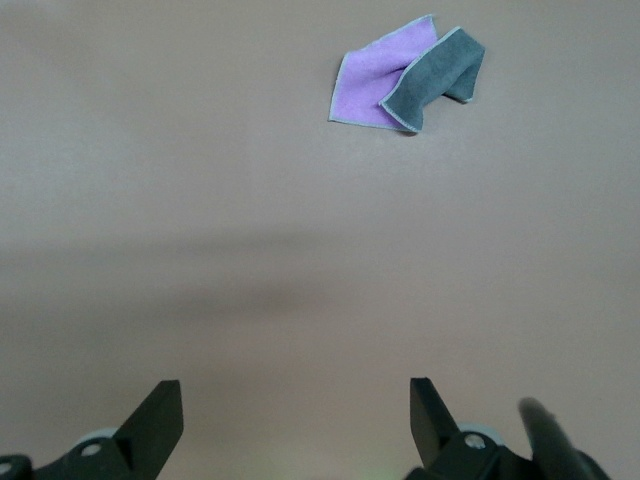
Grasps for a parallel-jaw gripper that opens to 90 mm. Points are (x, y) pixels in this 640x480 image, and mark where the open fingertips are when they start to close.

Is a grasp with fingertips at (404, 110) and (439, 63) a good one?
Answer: No

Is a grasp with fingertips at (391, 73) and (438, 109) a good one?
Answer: Yes

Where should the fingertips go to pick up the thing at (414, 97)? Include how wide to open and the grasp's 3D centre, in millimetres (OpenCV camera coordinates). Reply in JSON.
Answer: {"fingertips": [[398, 72], [445, 101]], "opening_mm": 83, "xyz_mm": [147, -228, 567]}

